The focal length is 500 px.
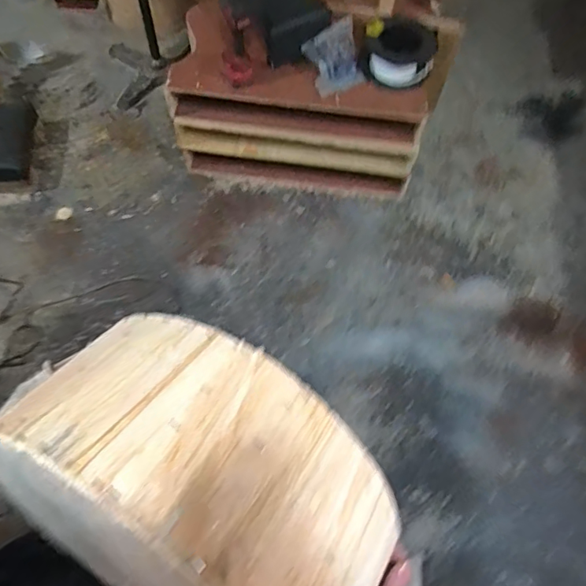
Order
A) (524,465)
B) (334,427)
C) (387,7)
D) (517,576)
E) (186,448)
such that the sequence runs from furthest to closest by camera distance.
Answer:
(387,7) → (524,465) → (517,576) → (334,427) → (186,448)

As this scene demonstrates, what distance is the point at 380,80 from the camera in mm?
1468

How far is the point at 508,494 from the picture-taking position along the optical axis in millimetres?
1322

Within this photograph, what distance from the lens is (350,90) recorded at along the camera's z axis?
57.88 inches

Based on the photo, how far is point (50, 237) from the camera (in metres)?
1.593

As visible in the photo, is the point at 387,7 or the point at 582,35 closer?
the point at 387,7

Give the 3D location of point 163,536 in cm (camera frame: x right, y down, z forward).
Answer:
(-7.3, 13.7, 27.8)

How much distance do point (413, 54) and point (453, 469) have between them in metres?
1.171

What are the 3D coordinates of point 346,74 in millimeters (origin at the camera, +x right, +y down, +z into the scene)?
(160, -647, 1466)

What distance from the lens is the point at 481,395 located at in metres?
1.465

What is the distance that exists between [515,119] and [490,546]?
1.459m

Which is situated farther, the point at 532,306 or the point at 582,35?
the point at 582,35

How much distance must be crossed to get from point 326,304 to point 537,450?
0.738 m

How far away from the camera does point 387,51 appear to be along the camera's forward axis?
1.438m

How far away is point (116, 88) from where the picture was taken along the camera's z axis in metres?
1.837

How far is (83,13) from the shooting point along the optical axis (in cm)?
194.3

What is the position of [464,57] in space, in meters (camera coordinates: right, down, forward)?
(0.652, -0.898, 1.887)

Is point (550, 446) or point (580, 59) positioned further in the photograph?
point (580, 59)

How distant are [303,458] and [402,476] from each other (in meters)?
1.119

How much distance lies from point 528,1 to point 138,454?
2.718 meters

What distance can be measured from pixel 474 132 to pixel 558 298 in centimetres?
68.8

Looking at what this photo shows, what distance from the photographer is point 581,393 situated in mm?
1509

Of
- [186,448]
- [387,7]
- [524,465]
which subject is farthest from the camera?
[387,7]
